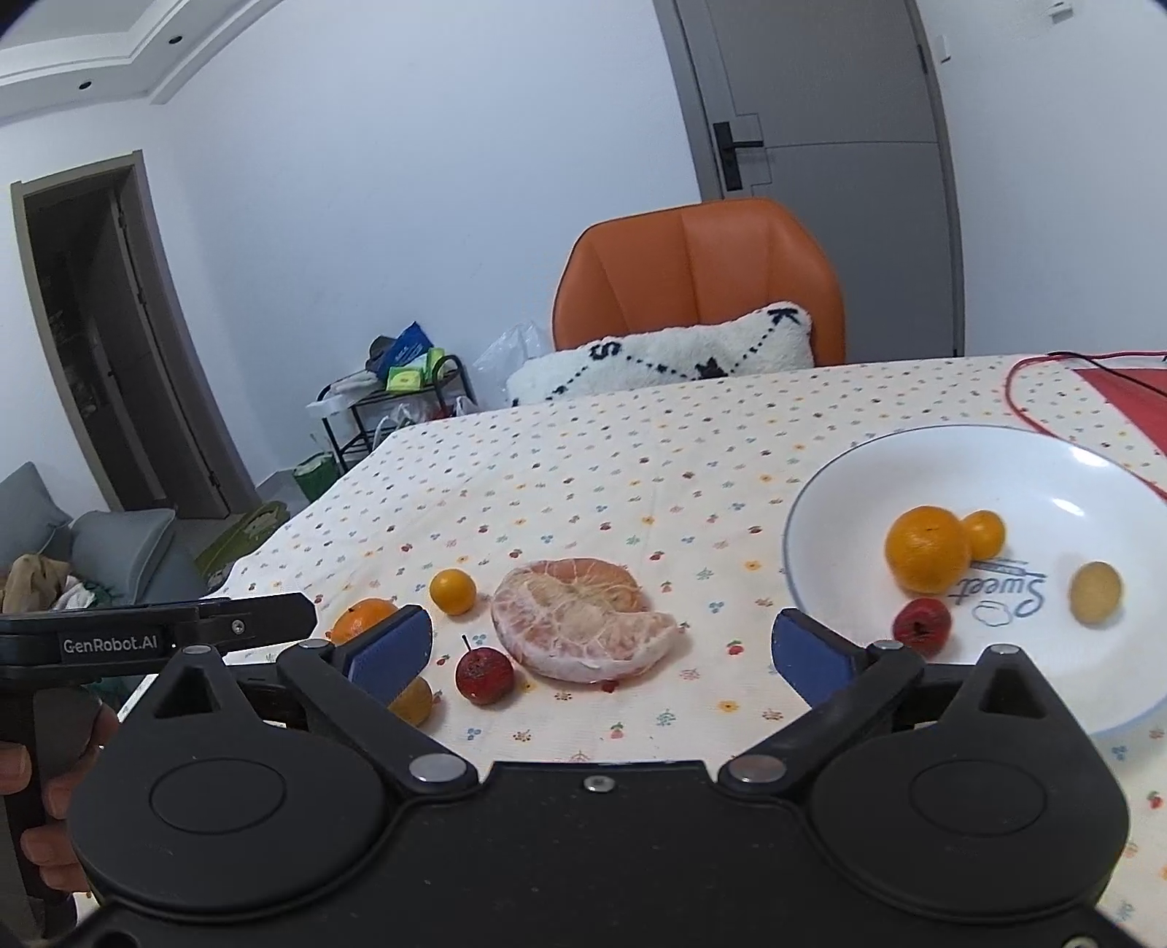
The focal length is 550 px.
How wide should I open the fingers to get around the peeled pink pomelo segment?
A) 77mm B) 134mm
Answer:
A
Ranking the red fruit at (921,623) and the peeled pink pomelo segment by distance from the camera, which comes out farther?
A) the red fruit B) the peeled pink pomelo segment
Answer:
B
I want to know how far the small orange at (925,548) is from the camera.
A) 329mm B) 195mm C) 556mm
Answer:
B
